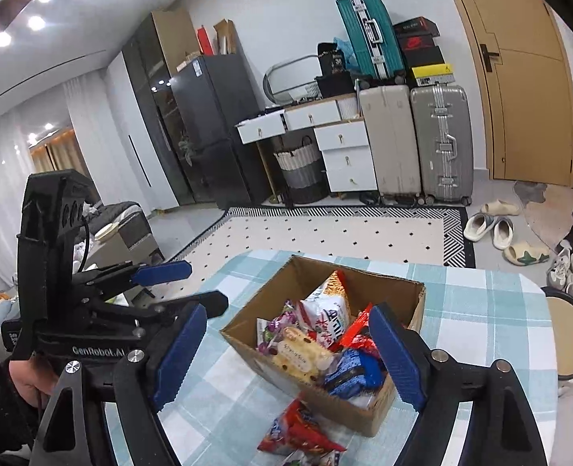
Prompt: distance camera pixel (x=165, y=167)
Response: around 271.8 cm

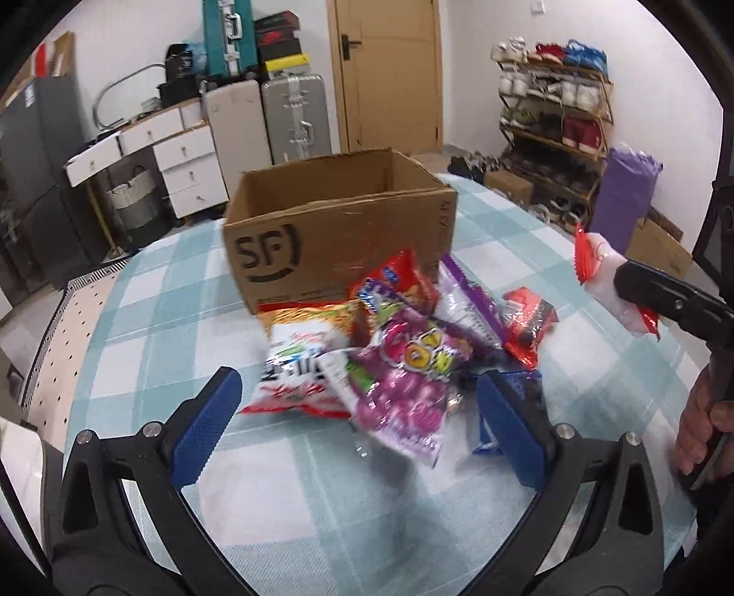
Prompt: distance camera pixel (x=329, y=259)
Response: around 23.8 cm

